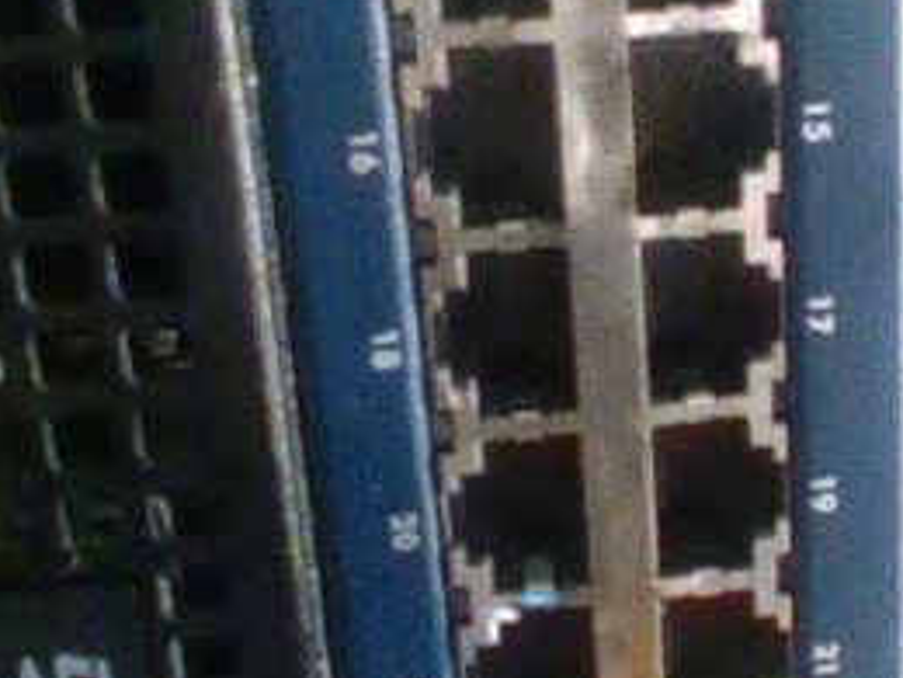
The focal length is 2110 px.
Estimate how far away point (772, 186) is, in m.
0.148
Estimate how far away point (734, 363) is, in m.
0.155
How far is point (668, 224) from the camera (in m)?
0.147
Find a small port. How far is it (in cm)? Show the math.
Location: (724, 491)
Endpoints: (716, 421), (724, 567)
Size in the image = sqrt((724 - 716)^2 + (567 - 421)^2) = 146 px
Real size: about 1.1 cm
Distance from the camera = focal length * real size / size in the image = 2110 * 1.1 / 146 = 15.9 cm
